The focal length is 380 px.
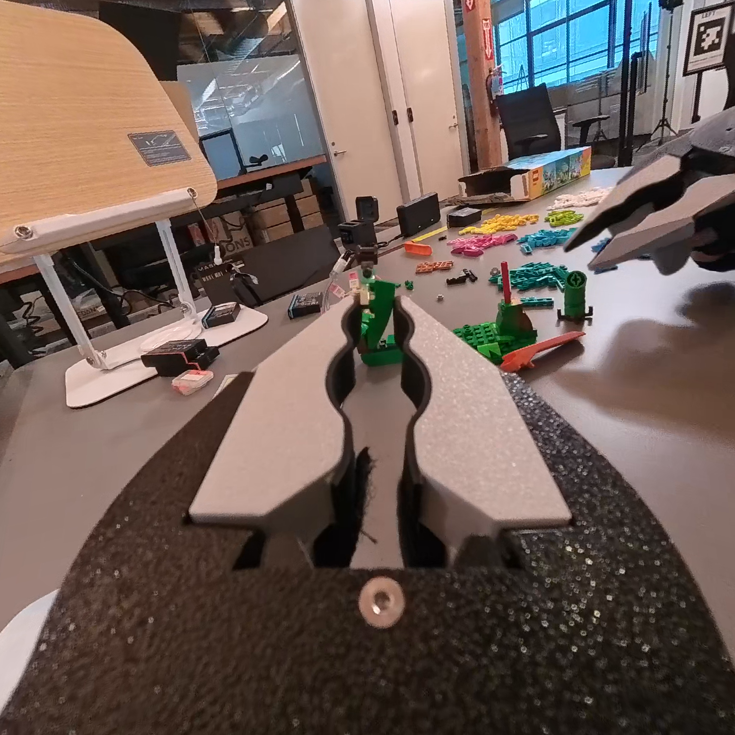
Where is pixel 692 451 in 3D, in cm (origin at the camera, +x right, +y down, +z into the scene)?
(15.9, 4.0, 18.7)

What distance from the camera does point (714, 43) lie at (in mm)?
1958

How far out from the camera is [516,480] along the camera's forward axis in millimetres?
71

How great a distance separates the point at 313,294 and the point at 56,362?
371mm

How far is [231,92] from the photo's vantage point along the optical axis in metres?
3.427

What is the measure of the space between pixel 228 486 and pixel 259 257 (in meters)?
0.645

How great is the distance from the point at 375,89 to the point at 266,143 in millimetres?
1478

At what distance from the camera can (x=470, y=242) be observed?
1.908ft

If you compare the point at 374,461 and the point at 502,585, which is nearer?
the point at 502,585

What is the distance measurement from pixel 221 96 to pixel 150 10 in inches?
107.08

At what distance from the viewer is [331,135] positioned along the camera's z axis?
3995mm

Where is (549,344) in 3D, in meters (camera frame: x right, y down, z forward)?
(0.132, -0.019, 0.270)

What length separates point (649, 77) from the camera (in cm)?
457.1

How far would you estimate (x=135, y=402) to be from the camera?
37.8 centimetres

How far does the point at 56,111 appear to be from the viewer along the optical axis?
38.0 centimetres

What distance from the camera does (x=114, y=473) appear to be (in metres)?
0.286

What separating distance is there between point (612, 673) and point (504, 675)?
0.012 metres

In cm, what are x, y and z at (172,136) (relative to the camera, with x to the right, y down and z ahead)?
(-25.5, -30.7, 48.3)

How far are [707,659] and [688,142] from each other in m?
0.366
